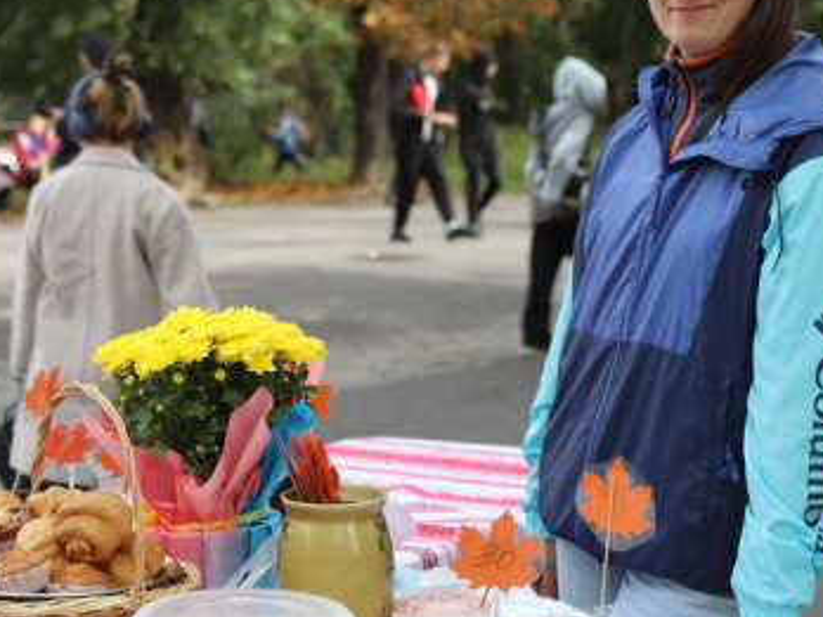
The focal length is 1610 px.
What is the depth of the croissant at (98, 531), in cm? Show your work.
Opposite edges: (57, 527), (131, 527)
True span ≈ 10.9 cm
Span in the image = 131 - 57 = 74 px
Distance = focal length · true span / span in the image = 1610 · 10.9 / 74 = 237.1 cm
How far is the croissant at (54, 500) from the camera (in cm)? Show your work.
Opposite edges: (25, 508), (77, 491)
True span ≈ 8.4 cm
Span in the image = √((77 - 25)² + (508 - 491)²) = 55 px
Distance = focal length · true span / span in the image = 1610 · 8.4 / 55 = 245.9 cm
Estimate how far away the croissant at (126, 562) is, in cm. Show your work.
Opposite edges: (107, 563), (164, 562)
True span ≈ 8.5 cm
Span in the image = √((164 - 107)² + (563 - 562)²) = 57 px
Distance = focal length · true span / span in the image = 1610 · 8.5 / 57 = 240.1 cm
